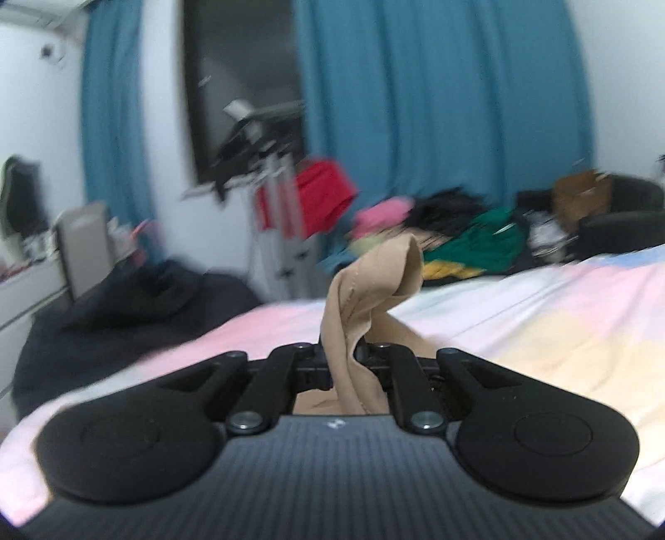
In this image, the depth of the spot at pixel (566, 245) is roughly 3 ft.
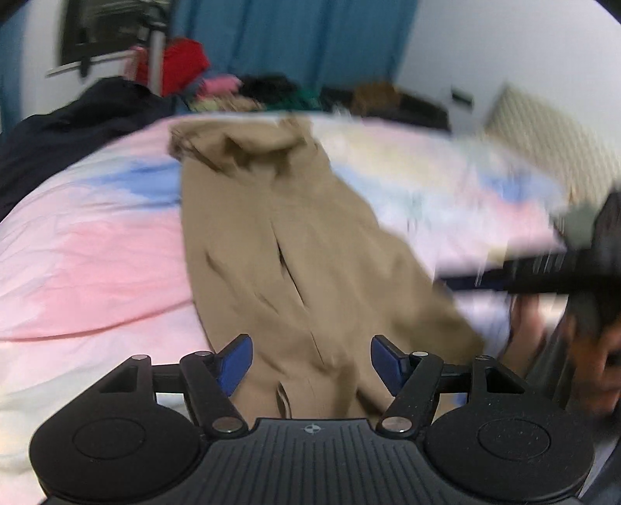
In this image, the depth of the spot at pixel (333, 42) is roughly 5 ft.
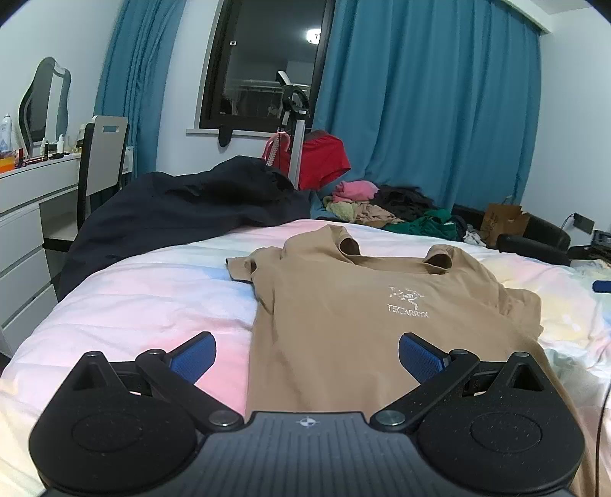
In this image, the depth of the spot at pixel (408, 85) is roughly 5 ft.
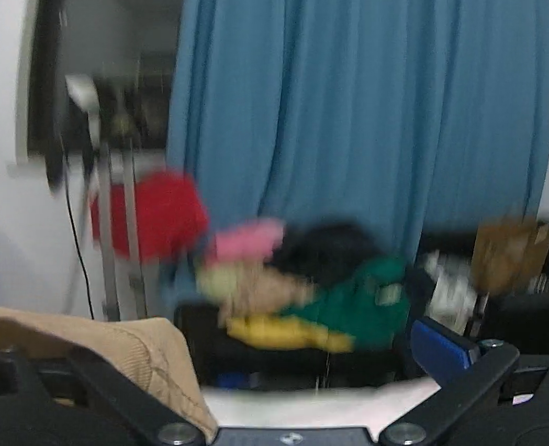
In this image, the depth of the spot at pixel (272, 92) is roughly 4 ft.
